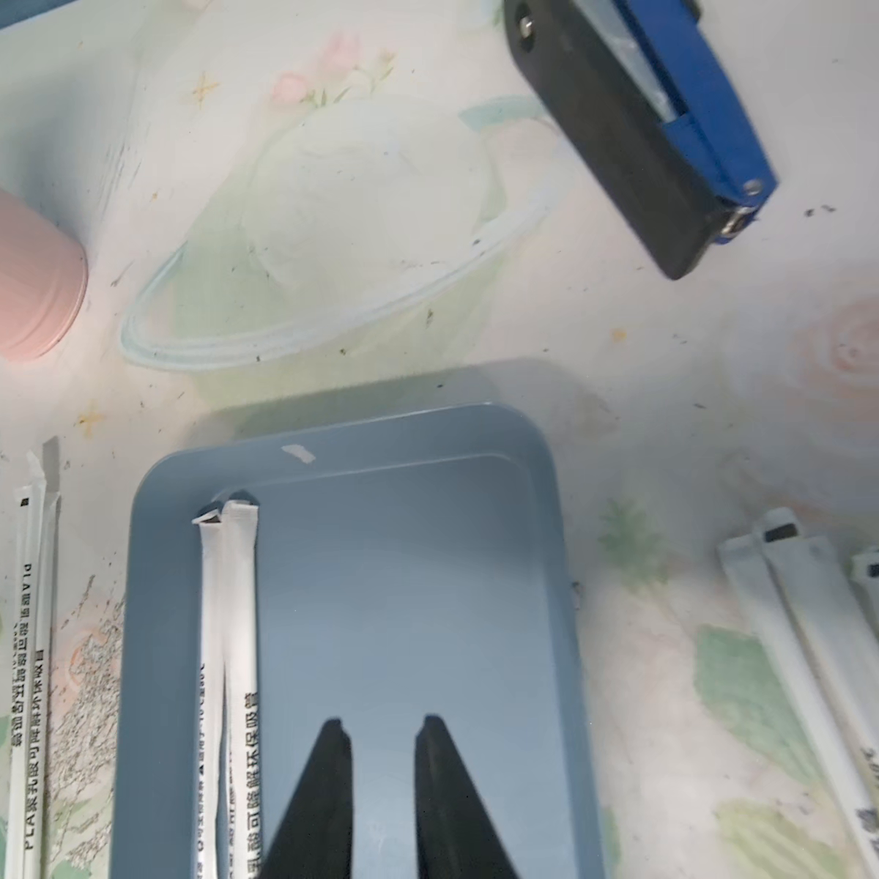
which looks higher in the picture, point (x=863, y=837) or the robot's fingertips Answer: the robot's fingertips
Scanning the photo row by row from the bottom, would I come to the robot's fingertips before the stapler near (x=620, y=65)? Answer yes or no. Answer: yes
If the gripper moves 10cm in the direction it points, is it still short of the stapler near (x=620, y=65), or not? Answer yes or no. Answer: yes
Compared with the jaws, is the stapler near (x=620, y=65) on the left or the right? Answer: right
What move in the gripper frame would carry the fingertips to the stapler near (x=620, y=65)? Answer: 10.2cm right, 13.1cm up, 18.8cm forward
